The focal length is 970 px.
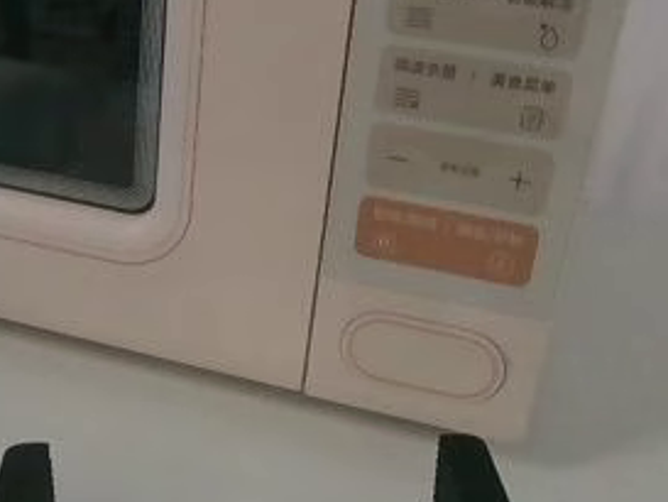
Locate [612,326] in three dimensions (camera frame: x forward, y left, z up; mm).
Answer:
(474, -127, -34)

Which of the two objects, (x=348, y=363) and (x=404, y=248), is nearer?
(x=404, y=248)

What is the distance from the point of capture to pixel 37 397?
0.363 m

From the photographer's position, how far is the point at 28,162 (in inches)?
14.01

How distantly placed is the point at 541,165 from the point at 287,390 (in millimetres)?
141

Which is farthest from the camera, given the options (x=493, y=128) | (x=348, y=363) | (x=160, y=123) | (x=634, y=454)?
(x=634, y=454)

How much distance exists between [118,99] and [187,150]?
0.102 ft

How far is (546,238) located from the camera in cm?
32.5

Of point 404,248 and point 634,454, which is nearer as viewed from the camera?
point 404,248

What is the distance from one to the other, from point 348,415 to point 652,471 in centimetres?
11.3

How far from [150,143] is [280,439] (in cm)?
11.9

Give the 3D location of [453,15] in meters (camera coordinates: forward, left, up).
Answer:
(0.297, -0.036, 0.072)

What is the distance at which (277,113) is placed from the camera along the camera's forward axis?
32.2 cm

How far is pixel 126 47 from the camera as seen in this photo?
326 mm

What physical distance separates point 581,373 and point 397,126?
6.80 inches

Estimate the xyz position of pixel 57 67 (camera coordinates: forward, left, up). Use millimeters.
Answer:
(335, 100, 66)

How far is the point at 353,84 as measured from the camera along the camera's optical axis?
0.312 meters

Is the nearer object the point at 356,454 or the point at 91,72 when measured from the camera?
the point at 91,72

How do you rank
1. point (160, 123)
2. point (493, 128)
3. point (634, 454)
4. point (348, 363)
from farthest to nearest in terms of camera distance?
point (634, 454)
point (348, 363)
point (160, 123)
point (493, 128)

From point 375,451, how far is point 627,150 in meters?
0.378

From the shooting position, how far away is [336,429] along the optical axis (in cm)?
37.5

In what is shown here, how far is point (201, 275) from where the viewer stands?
357 millimetres

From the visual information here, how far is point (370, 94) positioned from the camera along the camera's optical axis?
313 millimetres
